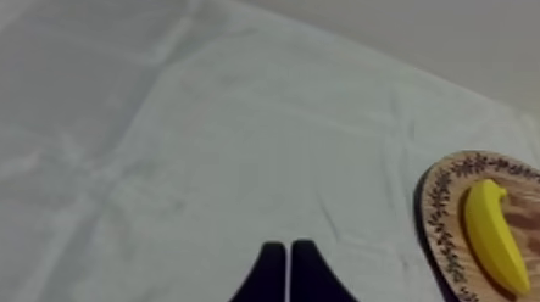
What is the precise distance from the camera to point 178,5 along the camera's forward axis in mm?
617

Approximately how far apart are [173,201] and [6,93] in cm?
20.6

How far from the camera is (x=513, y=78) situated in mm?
673

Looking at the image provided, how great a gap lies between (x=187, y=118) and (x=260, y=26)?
0.237m

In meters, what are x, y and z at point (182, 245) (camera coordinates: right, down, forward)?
(-0.065, 0.070, 0.341)

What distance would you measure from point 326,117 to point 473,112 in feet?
0.860

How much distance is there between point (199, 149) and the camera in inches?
16.77

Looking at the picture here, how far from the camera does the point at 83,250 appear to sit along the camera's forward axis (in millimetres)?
312

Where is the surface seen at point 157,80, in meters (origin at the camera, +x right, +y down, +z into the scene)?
(-0.118, -0.074, 0.484)

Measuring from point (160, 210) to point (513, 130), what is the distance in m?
0.540

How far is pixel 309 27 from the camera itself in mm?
670

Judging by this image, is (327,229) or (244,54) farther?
(244,54)

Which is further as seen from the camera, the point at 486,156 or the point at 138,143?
the point at 486,156

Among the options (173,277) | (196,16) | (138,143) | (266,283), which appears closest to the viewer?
(266,283)

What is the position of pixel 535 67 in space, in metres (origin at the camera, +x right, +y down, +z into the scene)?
(0.423, -0.133, 0.657)

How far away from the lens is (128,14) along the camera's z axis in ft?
1.862

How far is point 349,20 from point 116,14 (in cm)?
32.9

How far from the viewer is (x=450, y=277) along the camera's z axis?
0.370m

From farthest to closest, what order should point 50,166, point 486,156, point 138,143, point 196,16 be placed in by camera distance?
point 196,16, point 486,156, point 138,143, point 50,166

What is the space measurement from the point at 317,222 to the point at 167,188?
0.129 m

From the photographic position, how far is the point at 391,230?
0.414m

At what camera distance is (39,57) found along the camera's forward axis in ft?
1.497

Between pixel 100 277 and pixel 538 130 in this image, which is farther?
pixel 538 130
